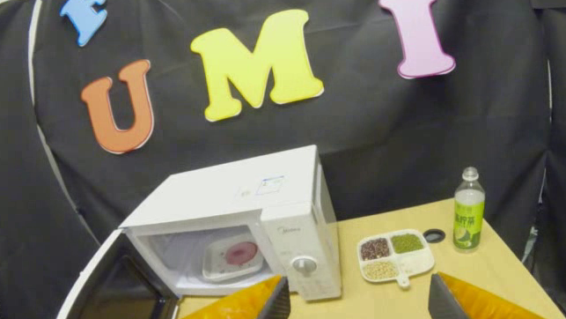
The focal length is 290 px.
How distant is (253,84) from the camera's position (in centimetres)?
80.1

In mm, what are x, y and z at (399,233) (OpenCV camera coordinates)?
(278, 208, 620)

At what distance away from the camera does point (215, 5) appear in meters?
0.724

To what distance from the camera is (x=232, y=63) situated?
789 mm

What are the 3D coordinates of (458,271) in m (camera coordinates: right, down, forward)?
(0.342, 0.262, 0.442)

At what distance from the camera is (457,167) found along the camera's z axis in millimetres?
765

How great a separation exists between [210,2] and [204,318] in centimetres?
90.1

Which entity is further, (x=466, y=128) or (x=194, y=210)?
(x=466, y=128)

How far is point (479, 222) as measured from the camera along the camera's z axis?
0.451m

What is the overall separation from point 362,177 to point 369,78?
341mm

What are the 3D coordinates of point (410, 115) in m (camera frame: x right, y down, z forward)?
(0.361, -0.148, 0.739)

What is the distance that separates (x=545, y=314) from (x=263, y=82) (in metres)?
0.927

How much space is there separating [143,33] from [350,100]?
0.720 meters

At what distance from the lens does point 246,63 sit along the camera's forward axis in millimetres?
783

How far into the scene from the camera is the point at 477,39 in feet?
1.969

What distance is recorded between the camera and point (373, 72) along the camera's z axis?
71.7 centimetres

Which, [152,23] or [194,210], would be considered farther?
[152,23]

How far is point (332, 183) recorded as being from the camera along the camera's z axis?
0.863 m

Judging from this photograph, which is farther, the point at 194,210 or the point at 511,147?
the point at 511,147

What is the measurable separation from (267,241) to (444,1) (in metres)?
0.831

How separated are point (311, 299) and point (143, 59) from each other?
35.49 inches
